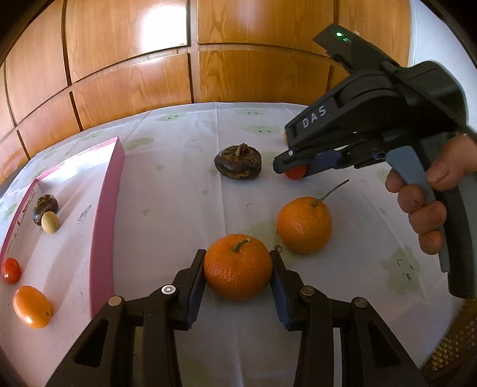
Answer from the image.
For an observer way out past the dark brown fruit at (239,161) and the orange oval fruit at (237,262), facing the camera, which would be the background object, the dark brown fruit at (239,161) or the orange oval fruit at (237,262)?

the orange oval fruit

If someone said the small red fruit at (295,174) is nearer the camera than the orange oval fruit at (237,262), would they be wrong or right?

wrong

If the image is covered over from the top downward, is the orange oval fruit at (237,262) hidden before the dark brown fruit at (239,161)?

no

